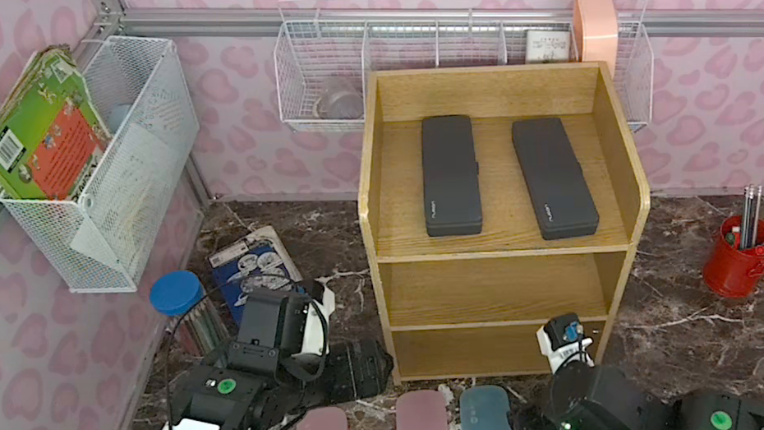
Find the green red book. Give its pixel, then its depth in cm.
(45, 136), 73.3 cm
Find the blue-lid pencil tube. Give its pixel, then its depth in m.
(195, 327), 0.875 m
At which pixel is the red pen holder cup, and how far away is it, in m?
(738, 258), 1.027 m
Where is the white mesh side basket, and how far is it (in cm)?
(101, 238), 73.6 cm
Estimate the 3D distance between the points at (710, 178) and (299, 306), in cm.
93.8
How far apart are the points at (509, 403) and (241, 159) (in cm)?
80.5
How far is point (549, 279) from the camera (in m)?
0.890
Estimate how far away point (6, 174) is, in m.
0.676
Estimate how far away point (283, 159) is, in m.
1.210
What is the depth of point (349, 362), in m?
0.690
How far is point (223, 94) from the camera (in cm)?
109.8
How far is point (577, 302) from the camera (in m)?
0.865
